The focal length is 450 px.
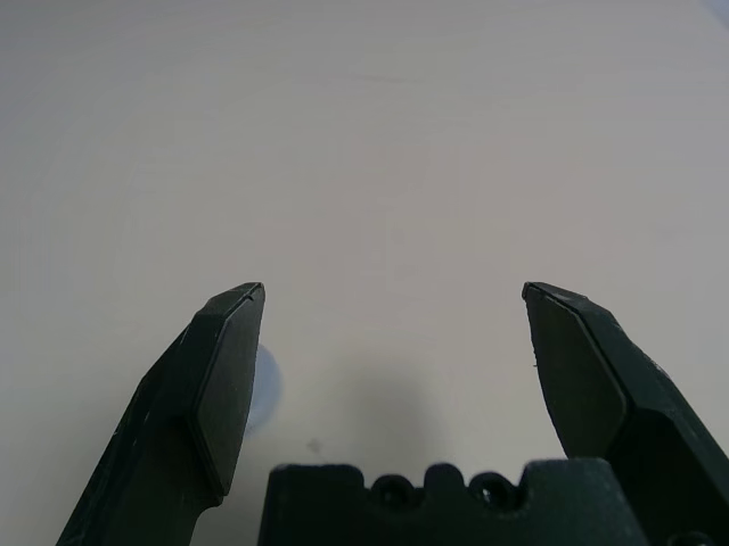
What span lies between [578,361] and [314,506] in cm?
6.6

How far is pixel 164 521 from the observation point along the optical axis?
7.2 centimetres

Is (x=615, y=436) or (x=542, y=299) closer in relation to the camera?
(x=615, y=436)

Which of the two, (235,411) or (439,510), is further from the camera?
(235,411)

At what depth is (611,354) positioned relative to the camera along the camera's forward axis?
8.7cm

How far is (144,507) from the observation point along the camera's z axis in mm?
67

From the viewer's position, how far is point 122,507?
0.062 metres

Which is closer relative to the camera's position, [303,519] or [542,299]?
[303,519]

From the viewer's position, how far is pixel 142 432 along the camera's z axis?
0.071 meters

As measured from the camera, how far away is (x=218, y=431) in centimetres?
8.5

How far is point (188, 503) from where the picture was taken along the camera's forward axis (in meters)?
0.080

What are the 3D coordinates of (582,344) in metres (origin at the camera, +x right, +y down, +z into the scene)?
(0.047, 0.015, 0.093)

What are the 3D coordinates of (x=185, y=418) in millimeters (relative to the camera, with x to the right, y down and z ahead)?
(-29, 24, 74)

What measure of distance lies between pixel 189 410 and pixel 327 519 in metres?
0.033

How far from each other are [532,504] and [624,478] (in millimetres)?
37

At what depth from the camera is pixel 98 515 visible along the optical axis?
60 millimetres

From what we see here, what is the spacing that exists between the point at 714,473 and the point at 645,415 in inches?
0.46
